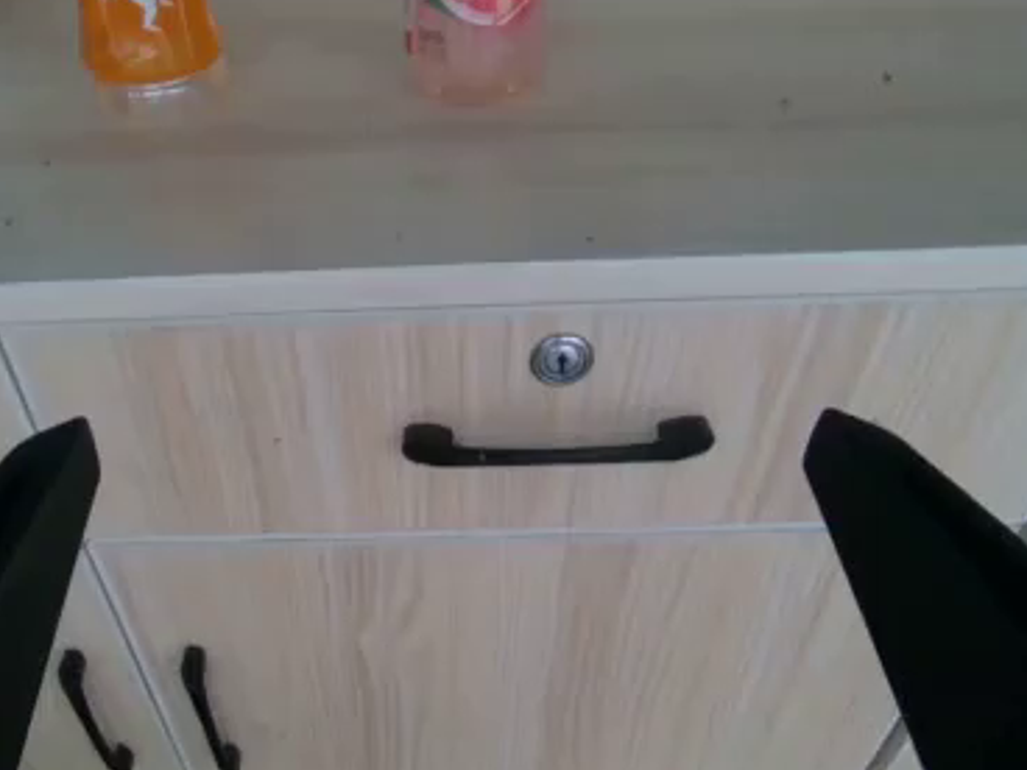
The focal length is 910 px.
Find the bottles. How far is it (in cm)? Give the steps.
Pixel: (152, 26)
Opposite edges: (82, 34), (219, 34)
Size in the image = 219 - 82 = 137 px
True size: about 6.0 cm
Distance from the camera = focal length * true size / size in the image = 910 * 6.0 / 137 = 39.9 cm
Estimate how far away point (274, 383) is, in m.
0.337
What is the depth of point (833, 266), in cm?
30.3
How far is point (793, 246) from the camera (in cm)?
30.7
